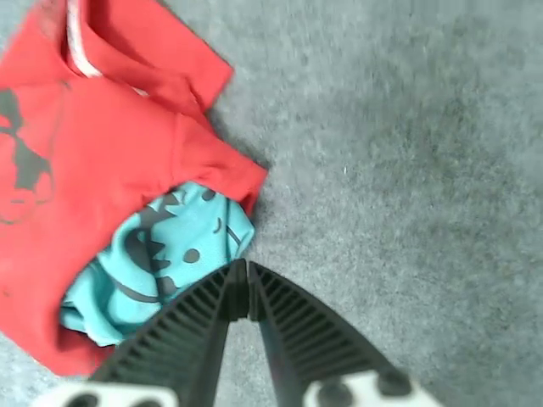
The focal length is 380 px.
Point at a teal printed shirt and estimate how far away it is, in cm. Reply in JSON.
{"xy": [174, 246], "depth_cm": 23.8}
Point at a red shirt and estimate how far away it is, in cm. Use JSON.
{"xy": [85, 170], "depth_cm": 23.2}
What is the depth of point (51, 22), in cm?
26.3
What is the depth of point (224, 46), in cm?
26.6
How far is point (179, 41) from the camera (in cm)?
26.4
